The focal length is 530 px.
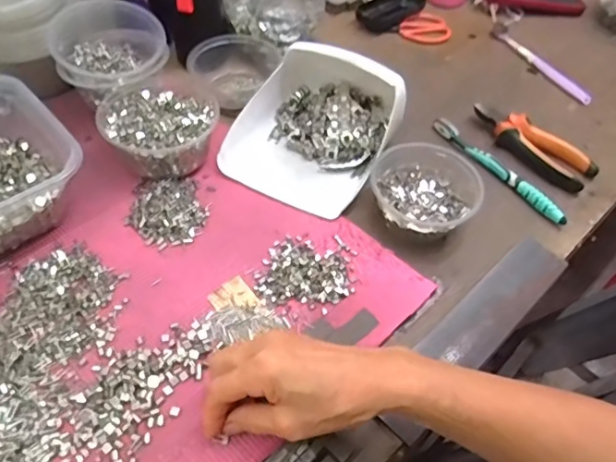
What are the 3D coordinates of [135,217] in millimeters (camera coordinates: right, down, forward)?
(-163, -13, 503)

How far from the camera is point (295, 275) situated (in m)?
0.47

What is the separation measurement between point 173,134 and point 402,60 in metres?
0.39

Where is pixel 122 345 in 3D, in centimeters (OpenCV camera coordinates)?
(-14.9, 9.2, 42.7)

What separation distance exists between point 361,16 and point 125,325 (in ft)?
1.76

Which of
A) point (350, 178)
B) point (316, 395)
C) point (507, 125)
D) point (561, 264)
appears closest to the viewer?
point (316, 395)

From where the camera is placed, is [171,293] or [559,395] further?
[171,293]

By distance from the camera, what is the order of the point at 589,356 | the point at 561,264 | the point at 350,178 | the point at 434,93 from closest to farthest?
the point at 561,264 < the point at 350,178 < the point at 434,93 < the point at 589,356

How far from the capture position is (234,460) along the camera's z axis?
38.0 centimetres

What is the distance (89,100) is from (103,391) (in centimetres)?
32.1

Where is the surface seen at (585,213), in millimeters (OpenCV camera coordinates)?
(292, -18, 560)

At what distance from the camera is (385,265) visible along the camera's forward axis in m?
0.49

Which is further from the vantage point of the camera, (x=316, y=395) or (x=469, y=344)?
(x=469, y=344)

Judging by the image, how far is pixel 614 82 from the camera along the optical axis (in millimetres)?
721

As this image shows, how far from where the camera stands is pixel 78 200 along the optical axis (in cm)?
51.5

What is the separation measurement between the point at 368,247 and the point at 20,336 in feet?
1.00

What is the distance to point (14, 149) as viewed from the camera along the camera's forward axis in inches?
20.87

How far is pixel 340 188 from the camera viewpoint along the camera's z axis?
0.55m

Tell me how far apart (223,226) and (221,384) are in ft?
0.63

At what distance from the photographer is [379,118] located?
589 mm

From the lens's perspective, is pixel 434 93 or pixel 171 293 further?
pixel 434 93

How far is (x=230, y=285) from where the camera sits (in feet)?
1.54

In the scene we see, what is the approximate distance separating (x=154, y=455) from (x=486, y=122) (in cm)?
50.0
